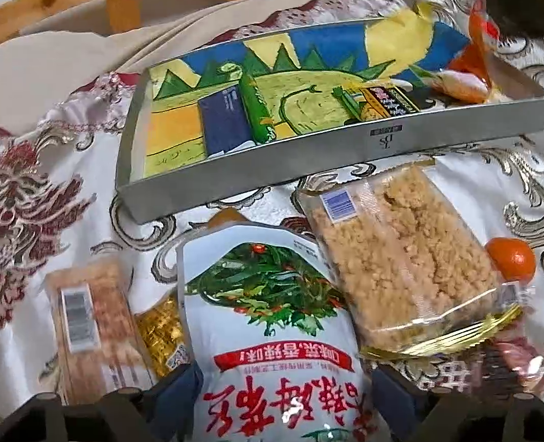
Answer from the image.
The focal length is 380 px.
The depth of the surface at (232, 205) is twenty-five centimetres.
By my estimate, the small gold packet at (162, 336) is sixteen centimetres from the camera.
The surface at (501, 191) has a depth from the camera of twenty-three centimetres.
